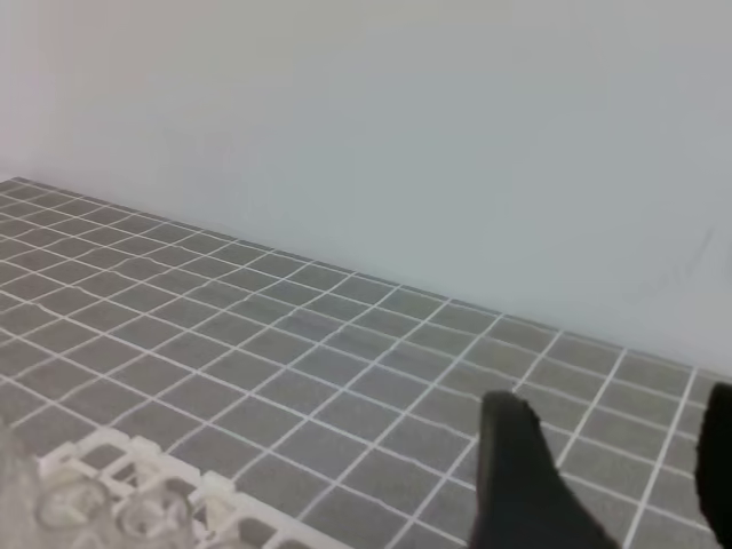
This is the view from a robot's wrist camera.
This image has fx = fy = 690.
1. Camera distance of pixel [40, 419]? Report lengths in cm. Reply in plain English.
The z-distance from the camera to pixel [40, 419] is 42.2 cm.
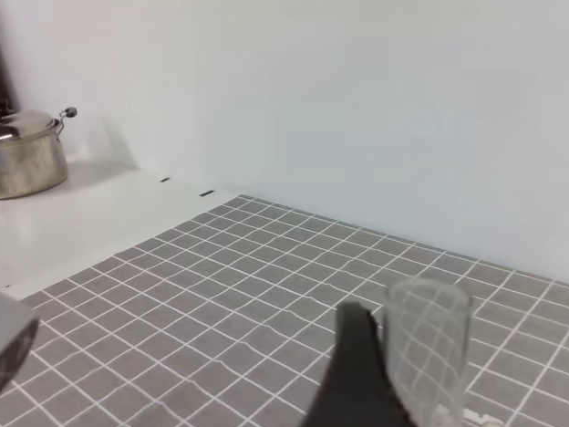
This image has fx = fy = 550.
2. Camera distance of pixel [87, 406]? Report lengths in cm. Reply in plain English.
The z-distance from the camera to pixel [87, 406] is 53.7 cm.
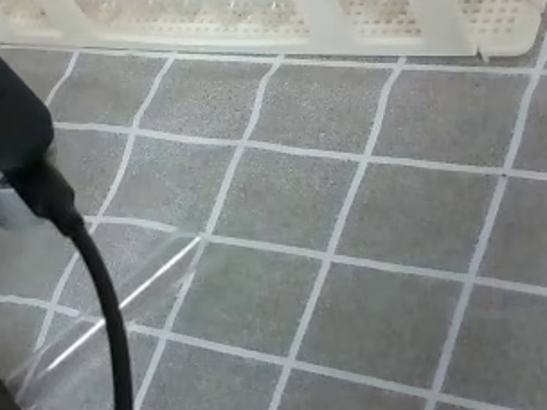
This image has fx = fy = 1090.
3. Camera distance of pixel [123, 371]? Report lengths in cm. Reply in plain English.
The z-distance from the camera to pixel [123, 371] is 36.0 cm.
